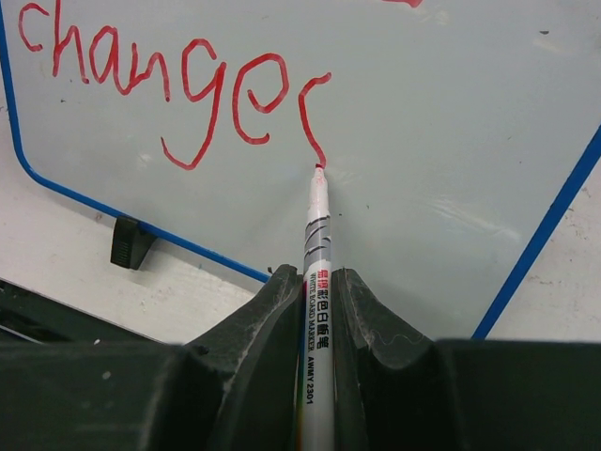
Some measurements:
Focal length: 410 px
Tell me the distance between the camera and the surface at (154,128). [inches]
Answer:
About 8.7 in
Is the separation between the surface at (293,35) and the camera under 3.8 in?
Answer:
No
Is the surface at (454,122) more distant from the camera than 4.8 in?
Answer:
Yes
Checking: how far is the surface at (444,161) from my camera right now? [inches]
Answer:
About 6.7 in
